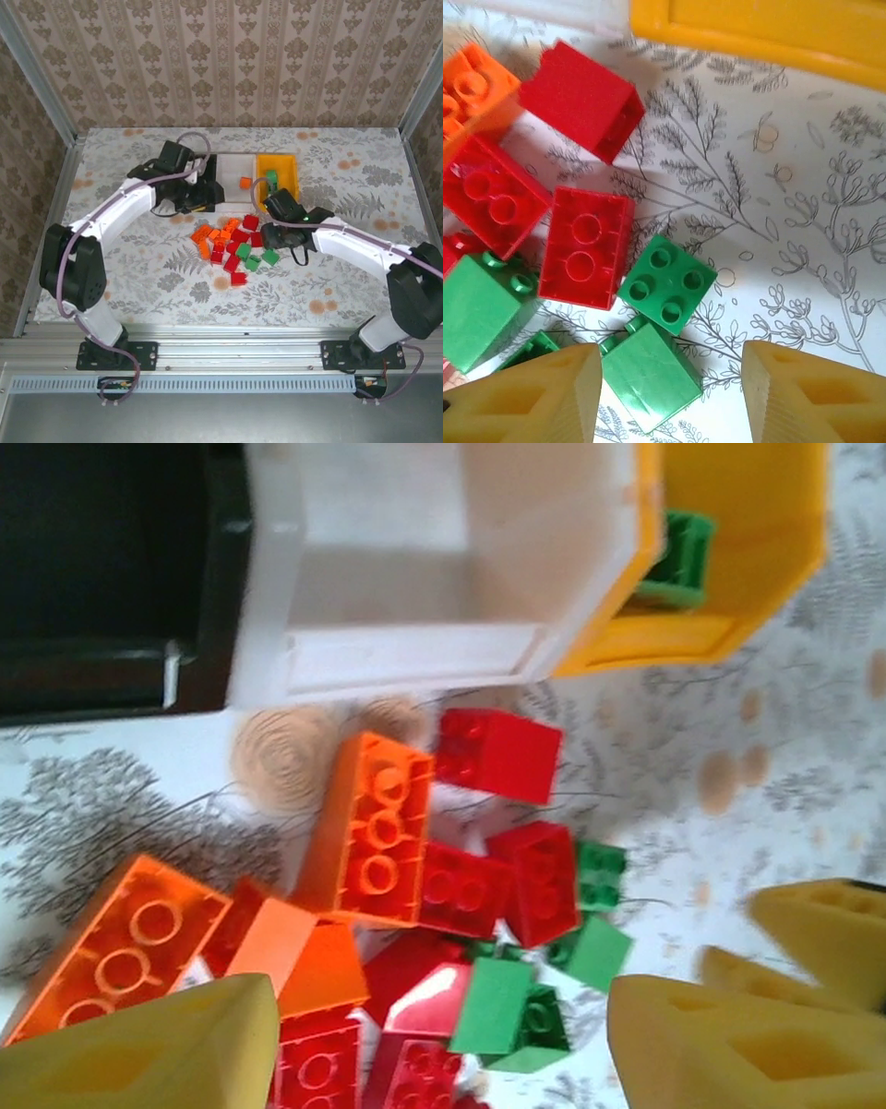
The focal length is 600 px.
Along the viewing direction, how far away is the yellow bin located at (753, 502)? Answer in centimetres. Digits only. -> 26.3
What's the camera's distance to the white bin located at (415, 656)? Answer in centimetres. Digits only. -> 19.5
how far away is the black bin located at (78, 547) from the camera in this shot
Answer in centimetres. Digits only. -> 17.5
What is the distance between the camera and the spot at pixel (847, 609)? Answer in centimetres. Digits only. -> 42.1
